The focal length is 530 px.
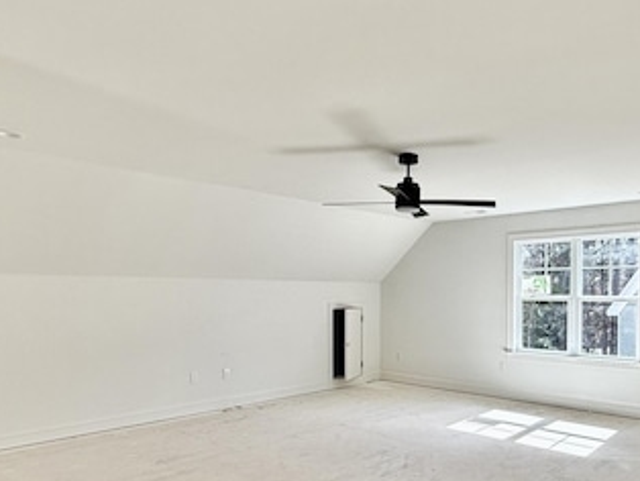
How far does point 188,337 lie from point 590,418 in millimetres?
4632

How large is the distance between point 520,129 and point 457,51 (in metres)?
1.14

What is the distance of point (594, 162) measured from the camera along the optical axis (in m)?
3.79

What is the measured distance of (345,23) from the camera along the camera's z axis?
2.11 meters

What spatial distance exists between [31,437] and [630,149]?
18.4ft

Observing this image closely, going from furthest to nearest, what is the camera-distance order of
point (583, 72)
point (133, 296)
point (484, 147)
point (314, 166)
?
point (133, 296), point (314, 166), point (484, 147), point (583, 72)

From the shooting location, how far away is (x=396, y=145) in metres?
3.64

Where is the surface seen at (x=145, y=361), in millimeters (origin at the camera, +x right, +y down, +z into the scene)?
(-1792, 1340, 5980)

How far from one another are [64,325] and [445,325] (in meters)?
4.51

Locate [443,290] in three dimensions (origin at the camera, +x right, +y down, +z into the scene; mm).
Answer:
(1793, 717, 7234)

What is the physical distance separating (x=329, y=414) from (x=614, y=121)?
4.38m

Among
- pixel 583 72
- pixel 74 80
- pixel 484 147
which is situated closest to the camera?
pixel 583 72

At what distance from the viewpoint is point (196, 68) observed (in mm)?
2630

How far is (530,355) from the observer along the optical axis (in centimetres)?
615

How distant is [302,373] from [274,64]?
5410 mm

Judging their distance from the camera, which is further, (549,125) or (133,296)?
(133,296)

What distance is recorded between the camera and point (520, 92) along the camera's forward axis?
2.65 metres

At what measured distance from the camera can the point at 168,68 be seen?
2649 mm

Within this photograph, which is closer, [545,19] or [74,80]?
[545,19]

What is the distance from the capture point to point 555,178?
172 inches

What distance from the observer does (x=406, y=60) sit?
2.37 m

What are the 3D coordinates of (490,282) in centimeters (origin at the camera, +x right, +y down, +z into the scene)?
(229, 56, 668)
